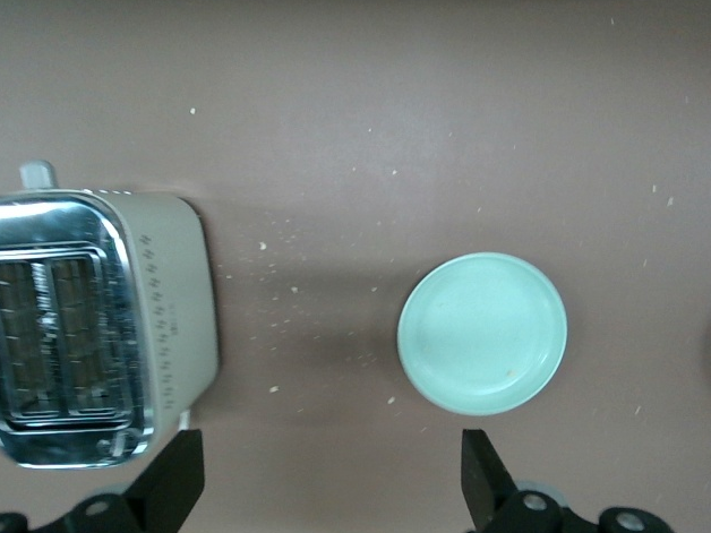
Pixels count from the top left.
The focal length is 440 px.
| distance camera to pixel column 545, row 407 | 0.553 m. |
| pixel column 36, row 415 depth from viewpoint | 0.387 m. |
| the toaster seen at column 165, row 302 ↔ pixel column 617, row 497 distance | 0.611 m. |
| farther of the toaster seen at column 165, row 302 and pixel column 617, row 497 | Pixel column 617, row 497. |
| pixel column 536, row 225 camera distance | 0.519 m. |
| less depth (pixel column 647, row 266 vs pixel column 472, row 478) | Pixel column 472, row 478. |
| distance from camera to pixel column 414, row 473 | 0.575 m. |
